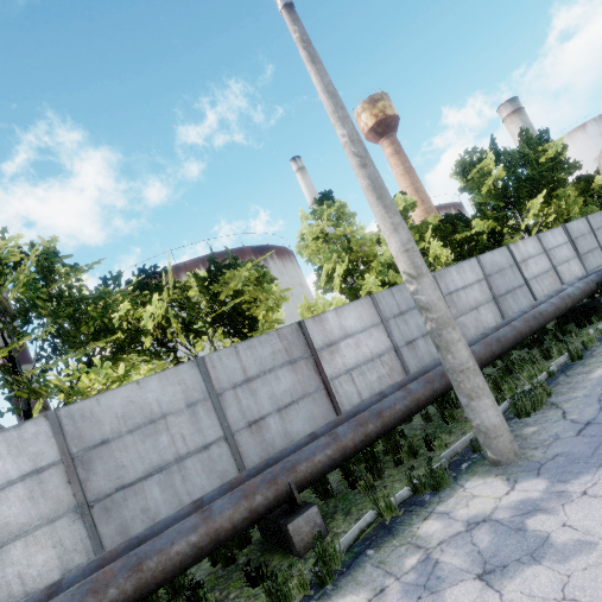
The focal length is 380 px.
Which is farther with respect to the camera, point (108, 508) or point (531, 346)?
point (531, 346)

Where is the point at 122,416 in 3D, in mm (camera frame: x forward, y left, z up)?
(7807, 3578, -2345)

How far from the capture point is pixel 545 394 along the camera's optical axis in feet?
23.1

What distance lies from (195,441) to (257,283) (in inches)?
258

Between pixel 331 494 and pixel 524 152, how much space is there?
2153 centimetres

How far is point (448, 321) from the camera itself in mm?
5861

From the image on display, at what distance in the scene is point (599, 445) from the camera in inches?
193

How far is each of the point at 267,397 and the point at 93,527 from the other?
13.6ft

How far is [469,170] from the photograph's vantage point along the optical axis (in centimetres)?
2277

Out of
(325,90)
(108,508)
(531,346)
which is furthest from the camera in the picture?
(531,346)

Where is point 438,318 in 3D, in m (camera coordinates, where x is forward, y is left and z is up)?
(5.89, -2.19, -0.29)

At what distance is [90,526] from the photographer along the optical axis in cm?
705

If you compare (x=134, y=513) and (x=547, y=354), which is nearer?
(x=134, y=513)

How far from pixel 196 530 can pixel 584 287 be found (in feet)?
44.7

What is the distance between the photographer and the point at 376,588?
4.15 meters

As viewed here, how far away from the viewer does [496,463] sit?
5.59m

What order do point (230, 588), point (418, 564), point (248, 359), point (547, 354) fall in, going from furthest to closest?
point (547, 354)
point (248, 359)
point (230, 588)
point (418, 564)

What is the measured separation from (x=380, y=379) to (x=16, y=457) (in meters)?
8.54

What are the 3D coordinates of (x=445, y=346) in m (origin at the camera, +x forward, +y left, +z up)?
(5.86, -2.29, -0.72)

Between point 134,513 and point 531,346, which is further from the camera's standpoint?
point 531,346

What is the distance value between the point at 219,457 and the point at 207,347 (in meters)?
67.8

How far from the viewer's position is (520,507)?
438 cm

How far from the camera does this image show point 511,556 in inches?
145
